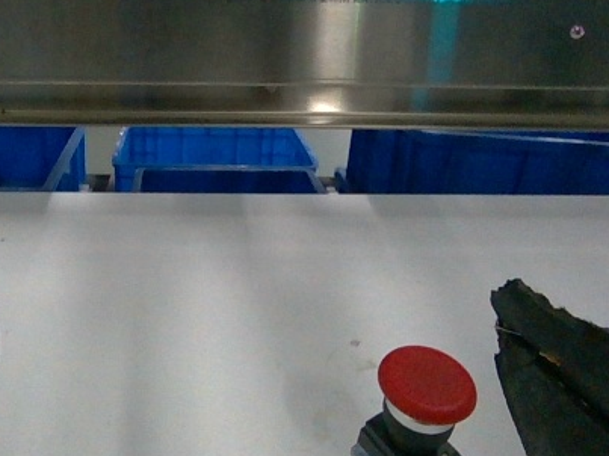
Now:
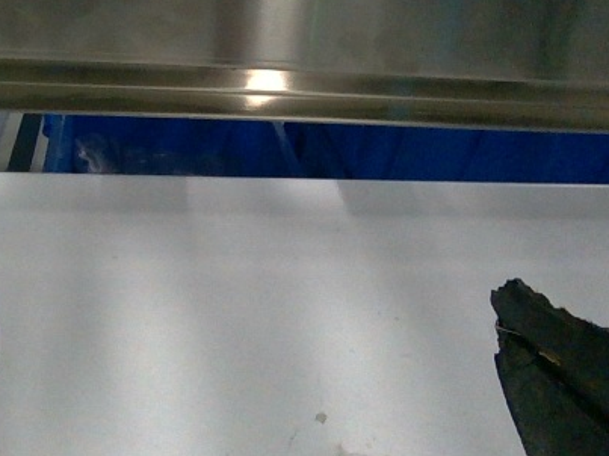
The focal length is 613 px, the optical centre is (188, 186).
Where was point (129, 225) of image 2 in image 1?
[195, 223]
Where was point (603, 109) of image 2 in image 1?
[576, 111]
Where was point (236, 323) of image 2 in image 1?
[283, 284]
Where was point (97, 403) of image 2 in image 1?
[173, 330]
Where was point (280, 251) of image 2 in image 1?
[319, 239]
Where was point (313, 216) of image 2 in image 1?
[347, 217]
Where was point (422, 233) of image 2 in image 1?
[441, 228]
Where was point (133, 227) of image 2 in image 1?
[199, 224]
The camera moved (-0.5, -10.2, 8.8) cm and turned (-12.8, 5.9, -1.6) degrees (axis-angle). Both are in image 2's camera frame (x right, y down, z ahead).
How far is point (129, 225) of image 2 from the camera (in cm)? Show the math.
Match in image 1: (195, 223)
Lens distortion: small
Without the rotation = (195, 223) rotated by (12.8, -5.9, 1.6) degrees = (132, 84)
Shift in y = 84 − 225 = -141 px
Pixels from centre = 84 − 186 = -102 px
Depth = (focal length × move down − pixels from centre × move ahead) ÷ shift = (613 × (-10.2) − (-102) × 8.8) ÷ (-141) = (-6252.6 − (-897.6)) ÷ (-141) = -5355 ÷ (-141) = 38.0 cm
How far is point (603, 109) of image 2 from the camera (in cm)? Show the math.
Match in image 1: (576, 111)
Lens distortion: small
Without the rotation = (576, 111) rotated by (12.8, -5.9, 1.6) degrees = (513, -15)
Shift in y = -15 − 109 = -124 px
Pixels from centre = -15 − 186 = -201 px
Depth = (focal length × move down − pixels from centre × move ahead) ÷ shift = (613 × (-10.2) − (-201) × 8.8) ÷ (-124) = (-6252.6 − (-1768.8)) ÷ (-124) = -4483.8 ÷ (-124) = 36.2 cm
